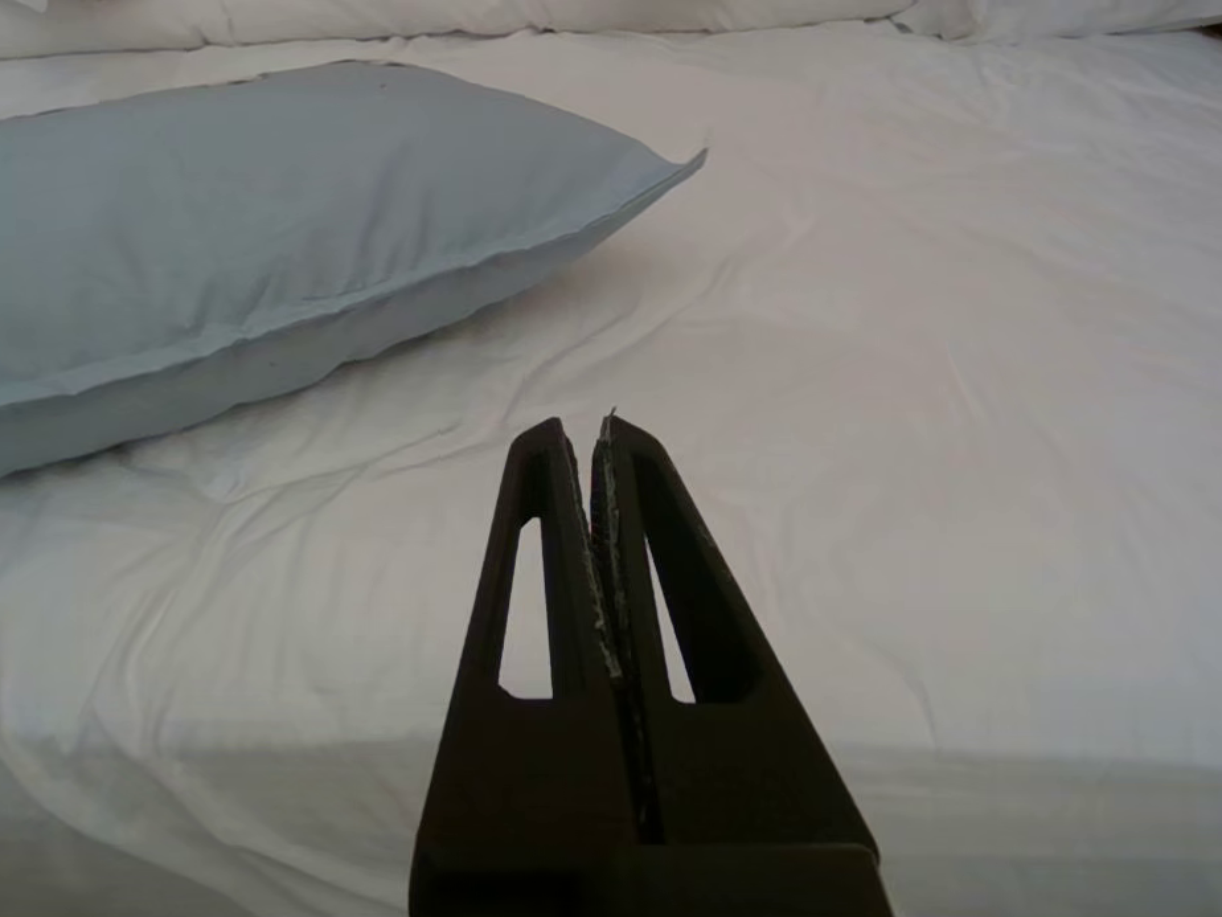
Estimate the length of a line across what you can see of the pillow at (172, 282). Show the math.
True span: about 18.6 cm
Edges: (123, 100), (209, 415)
Span in the image = sqrt((209 - 123)^2 + (415 - 100)^2) = 327 px
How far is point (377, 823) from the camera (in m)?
0.42
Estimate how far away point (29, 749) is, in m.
0.41
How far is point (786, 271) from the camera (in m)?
0.64
